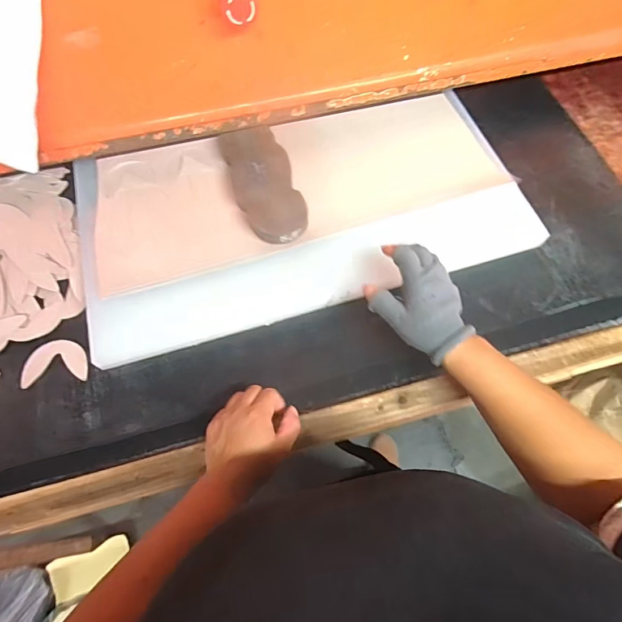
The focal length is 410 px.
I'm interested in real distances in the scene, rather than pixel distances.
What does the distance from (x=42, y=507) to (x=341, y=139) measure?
0.61 meters

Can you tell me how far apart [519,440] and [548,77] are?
2.218 feet

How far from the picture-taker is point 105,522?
48.47 inches

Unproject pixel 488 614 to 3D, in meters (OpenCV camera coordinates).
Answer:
(0.081, 0.139, 0.187)

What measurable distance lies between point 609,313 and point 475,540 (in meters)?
0.45

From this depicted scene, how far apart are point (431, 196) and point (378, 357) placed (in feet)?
0.95

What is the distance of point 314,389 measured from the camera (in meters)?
0.49

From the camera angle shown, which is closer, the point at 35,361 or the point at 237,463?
the point at 237,463

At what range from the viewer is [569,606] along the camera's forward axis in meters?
0.18

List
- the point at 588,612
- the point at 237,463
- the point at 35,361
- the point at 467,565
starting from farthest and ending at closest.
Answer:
1. the point at 35,361
2. the point at 237,463
3. the point at 467,565
4. the point at 588,612

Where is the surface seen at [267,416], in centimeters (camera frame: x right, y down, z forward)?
(-4.4, 10.6, 41.0)

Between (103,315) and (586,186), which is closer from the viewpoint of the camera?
(103,315)

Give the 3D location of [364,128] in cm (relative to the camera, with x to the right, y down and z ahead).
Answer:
(8.4, -28.5, 63.7)

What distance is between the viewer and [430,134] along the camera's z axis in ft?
2.04

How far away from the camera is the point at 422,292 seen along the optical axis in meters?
0.41

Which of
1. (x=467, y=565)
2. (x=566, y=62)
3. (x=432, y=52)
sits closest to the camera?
(x=467, y=565)

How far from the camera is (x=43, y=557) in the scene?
33.41 inches

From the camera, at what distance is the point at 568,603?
0.18 m

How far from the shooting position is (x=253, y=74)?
0.52m

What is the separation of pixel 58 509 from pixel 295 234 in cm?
39.4

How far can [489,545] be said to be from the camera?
0.22m

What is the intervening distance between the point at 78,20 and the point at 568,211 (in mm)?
650

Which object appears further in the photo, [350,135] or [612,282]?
[350,135]
